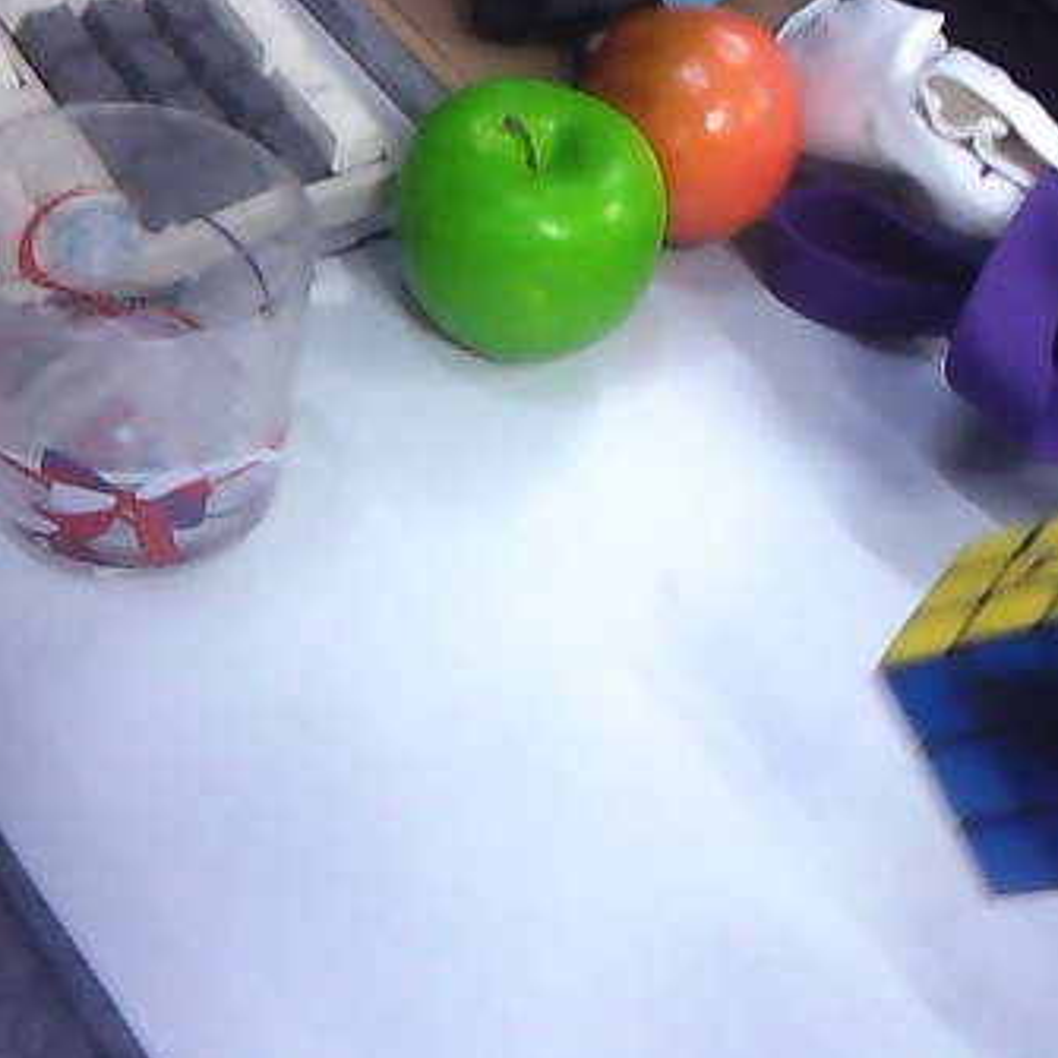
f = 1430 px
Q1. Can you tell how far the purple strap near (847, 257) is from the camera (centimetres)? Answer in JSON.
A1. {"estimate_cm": 47.4}

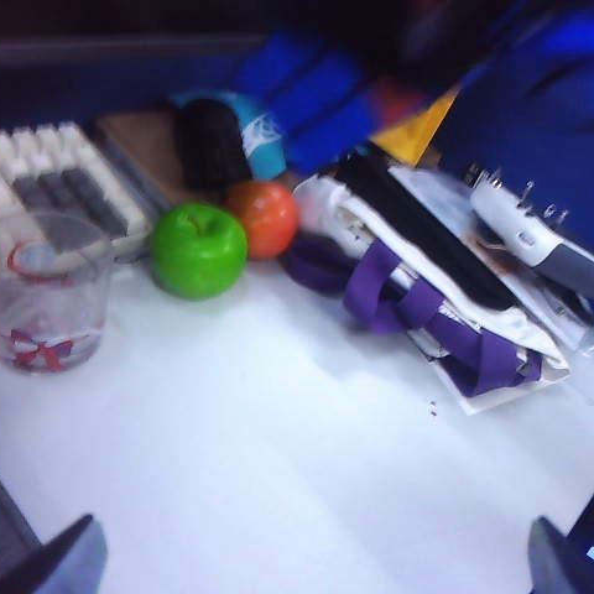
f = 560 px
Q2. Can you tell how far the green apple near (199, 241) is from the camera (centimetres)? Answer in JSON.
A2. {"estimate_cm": 45.5}

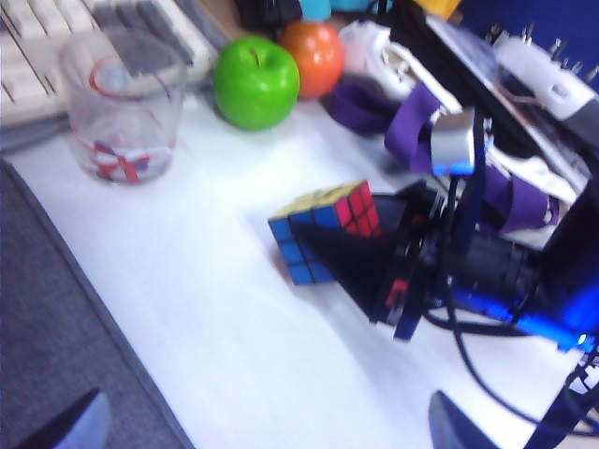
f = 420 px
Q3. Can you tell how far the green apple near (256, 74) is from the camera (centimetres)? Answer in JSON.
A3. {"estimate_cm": 36.2}

